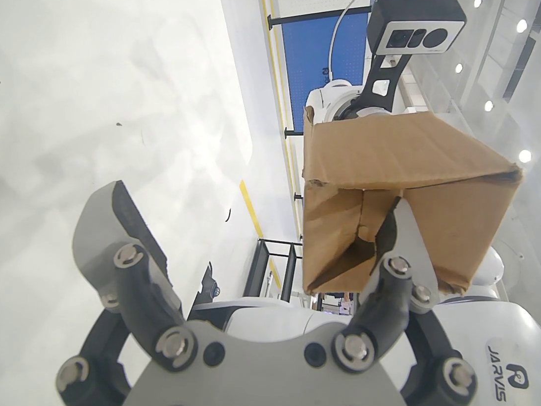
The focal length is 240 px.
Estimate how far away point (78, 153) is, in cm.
22.0
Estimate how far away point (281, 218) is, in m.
3.590
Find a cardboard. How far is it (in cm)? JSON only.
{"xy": [459, 187], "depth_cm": 10.0}
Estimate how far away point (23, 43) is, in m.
0.166
